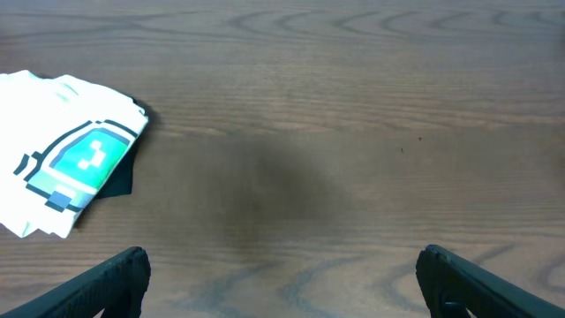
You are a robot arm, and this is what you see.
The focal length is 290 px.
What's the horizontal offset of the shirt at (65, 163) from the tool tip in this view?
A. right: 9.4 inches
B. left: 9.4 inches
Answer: B.
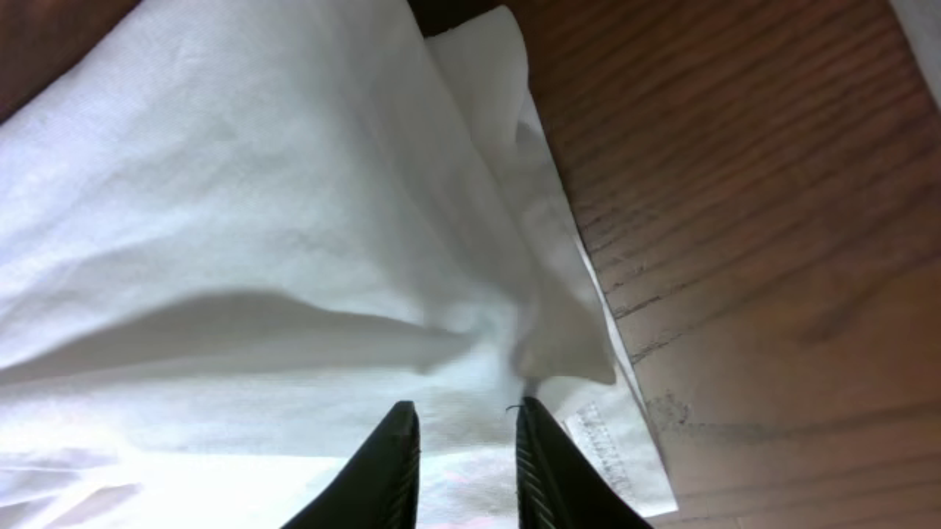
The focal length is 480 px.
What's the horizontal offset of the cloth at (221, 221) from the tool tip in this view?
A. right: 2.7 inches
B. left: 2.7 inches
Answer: B.
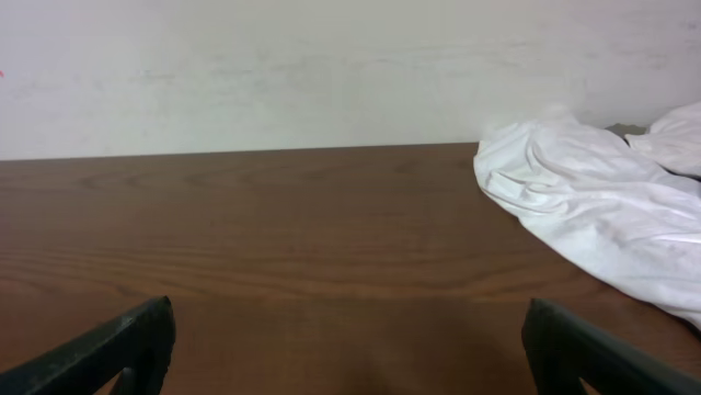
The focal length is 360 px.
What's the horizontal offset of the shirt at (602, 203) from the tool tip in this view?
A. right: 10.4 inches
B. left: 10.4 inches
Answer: A.
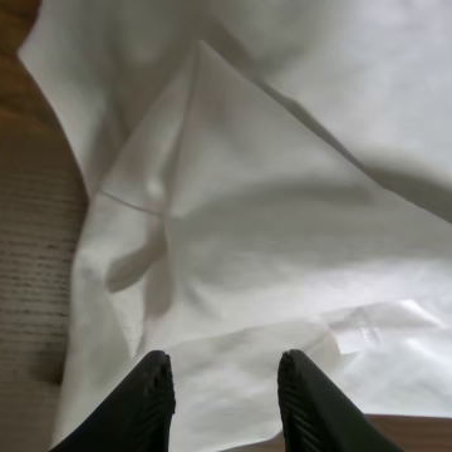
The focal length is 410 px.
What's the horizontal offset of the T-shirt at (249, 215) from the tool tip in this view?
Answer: Right: 0.4 inches.
